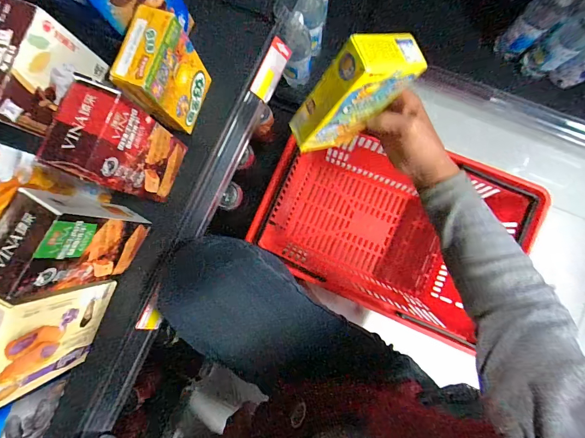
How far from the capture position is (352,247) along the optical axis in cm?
88.2

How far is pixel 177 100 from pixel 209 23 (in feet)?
0.554

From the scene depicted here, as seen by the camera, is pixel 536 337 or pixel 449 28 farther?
pixel 449 28

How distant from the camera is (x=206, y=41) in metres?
0.502

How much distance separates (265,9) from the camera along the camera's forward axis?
497 millimetres

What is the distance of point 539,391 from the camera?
0.284 m

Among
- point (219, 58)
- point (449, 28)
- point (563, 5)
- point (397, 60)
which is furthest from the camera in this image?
point (449, 28)

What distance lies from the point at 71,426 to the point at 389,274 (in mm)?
713

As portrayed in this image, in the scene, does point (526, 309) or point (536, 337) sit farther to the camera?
point (526, 309)

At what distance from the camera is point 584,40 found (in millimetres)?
663

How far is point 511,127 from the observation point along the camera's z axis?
1.158 meters

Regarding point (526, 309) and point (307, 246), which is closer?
point (526, 309)

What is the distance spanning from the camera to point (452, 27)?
878 mm

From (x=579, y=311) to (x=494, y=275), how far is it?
3.677ft

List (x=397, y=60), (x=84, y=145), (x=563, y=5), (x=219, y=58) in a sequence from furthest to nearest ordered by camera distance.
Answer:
(x=563, y=5), (x=219, y=58), (x=397, y=60), (x=84, y=145)

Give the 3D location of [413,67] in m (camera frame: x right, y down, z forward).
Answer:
(0.126, -0.160, 0.355)

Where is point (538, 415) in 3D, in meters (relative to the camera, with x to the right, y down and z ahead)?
(0.176, 0.141, 0.264)

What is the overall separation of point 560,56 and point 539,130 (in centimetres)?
39.3

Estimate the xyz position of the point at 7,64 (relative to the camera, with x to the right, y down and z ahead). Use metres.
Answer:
(-0.248, -0.135, 0.274)

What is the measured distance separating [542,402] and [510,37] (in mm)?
773

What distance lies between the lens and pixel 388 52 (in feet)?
1.111

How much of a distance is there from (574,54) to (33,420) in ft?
3.586

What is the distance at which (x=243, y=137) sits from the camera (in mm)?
516
